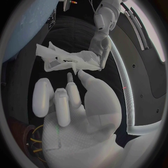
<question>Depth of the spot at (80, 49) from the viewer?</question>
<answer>71.8cm.</answer>
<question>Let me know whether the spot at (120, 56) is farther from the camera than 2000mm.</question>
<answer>No.</answer>
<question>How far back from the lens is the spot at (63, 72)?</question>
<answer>51.5cm.</answer>
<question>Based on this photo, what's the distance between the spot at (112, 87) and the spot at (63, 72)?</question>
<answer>93.3cm.</answer>
